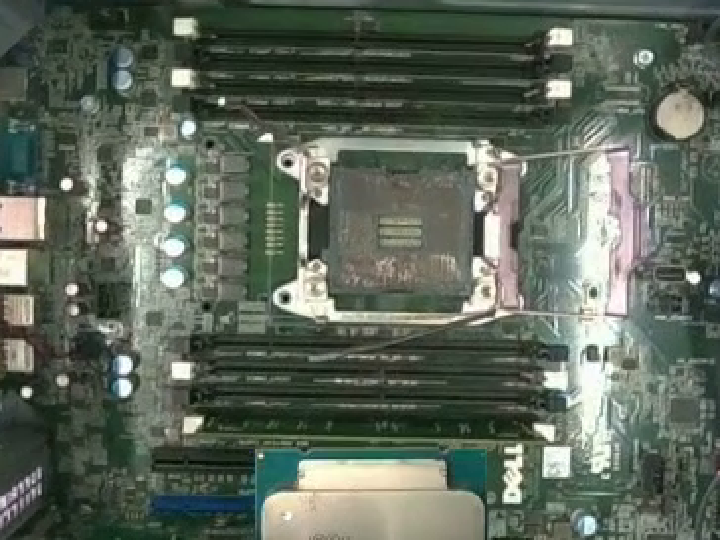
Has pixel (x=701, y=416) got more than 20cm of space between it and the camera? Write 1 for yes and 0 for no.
1
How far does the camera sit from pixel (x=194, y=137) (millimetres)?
320mm
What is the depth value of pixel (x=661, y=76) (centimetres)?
33.2cm
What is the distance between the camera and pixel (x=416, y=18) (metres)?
0.327m
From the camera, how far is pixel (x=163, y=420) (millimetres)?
324mm
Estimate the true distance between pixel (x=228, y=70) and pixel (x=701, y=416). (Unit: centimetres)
24.6cm
